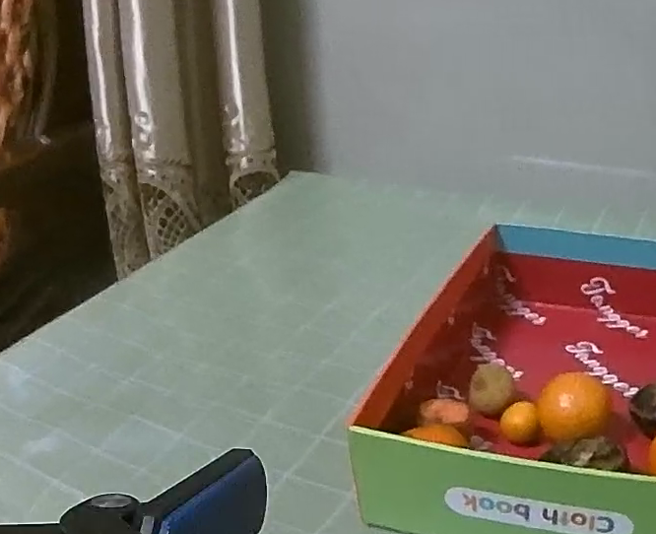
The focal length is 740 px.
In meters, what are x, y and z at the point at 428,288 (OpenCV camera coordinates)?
(0.072, 0.015, 0.521)

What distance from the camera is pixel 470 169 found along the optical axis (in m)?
0.754

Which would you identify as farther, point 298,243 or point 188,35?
point 188,35

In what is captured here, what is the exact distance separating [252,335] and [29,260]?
1.649ft

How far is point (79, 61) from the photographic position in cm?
85.3

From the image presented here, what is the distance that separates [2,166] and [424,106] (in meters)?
0.474

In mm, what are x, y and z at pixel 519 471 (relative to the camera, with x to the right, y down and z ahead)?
(70, 77, 261)

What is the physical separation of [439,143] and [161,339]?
398mm

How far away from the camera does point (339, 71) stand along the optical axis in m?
0.802

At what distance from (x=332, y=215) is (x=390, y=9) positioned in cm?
23.7

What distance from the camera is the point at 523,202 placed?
66.4 cm

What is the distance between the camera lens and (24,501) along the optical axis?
347 mm

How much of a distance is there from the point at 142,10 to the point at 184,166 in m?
0.176

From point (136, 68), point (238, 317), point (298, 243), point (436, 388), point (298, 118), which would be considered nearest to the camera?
point (436, 388)

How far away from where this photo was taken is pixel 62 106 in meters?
0.859

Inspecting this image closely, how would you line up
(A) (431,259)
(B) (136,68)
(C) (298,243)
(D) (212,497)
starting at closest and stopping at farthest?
(D) (212,497), (A) (431,259), (C) (298,243), (B) (136,68)

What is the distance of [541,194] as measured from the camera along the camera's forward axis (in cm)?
71.8

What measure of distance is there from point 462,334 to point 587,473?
181 mm

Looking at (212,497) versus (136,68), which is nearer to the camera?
(212,497)

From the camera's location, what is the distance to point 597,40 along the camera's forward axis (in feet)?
2.063

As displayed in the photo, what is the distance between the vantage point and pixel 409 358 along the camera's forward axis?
1.159 feet

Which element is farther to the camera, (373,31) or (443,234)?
(373,31)

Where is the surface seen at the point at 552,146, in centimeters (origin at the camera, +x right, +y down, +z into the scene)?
(21.7, -12.0, 69.3)
